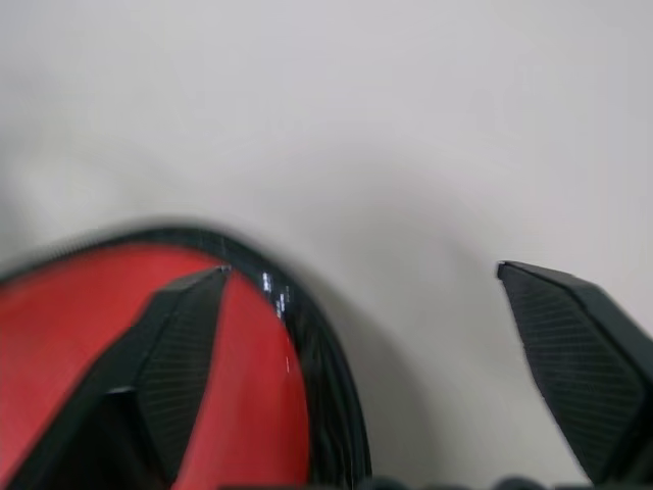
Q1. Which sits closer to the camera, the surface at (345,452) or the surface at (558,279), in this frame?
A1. The surface at (558,279).

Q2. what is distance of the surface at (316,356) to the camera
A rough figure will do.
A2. 126 millimetres.

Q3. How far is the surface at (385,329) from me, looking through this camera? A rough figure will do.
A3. 132 millimetres.

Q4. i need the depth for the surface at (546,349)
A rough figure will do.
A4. 81 millimetres.

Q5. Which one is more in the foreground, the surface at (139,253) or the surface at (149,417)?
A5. The surface at (149,417).

